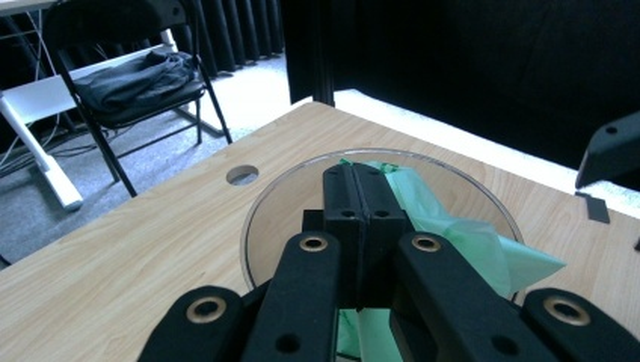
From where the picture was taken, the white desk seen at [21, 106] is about 53.6 in away.
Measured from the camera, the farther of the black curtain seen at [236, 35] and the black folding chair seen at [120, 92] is the black curtain.
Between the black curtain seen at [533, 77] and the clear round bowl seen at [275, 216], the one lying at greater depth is the black curtain.
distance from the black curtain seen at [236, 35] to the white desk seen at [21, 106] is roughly 51.6 in
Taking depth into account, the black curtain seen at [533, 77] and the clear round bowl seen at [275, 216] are 46.8 in apart.
